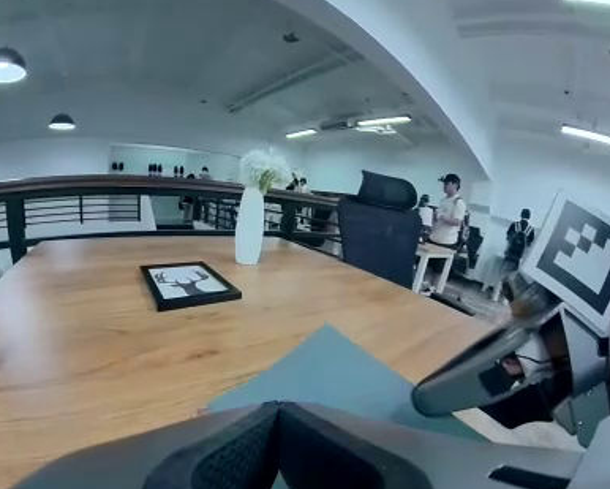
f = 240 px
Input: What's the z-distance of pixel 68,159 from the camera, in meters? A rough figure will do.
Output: About 3.80m.
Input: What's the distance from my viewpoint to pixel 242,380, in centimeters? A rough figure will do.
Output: Approximately 22cm.
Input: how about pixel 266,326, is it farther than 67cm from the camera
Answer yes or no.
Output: no
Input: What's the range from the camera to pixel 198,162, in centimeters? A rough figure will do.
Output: Maybe 599cm.
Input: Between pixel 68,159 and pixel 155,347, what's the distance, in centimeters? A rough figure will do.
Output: That's roughly 650cm.
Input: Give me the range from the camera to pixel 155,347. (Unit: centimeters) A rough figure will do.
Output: I'd estimate 23cm.
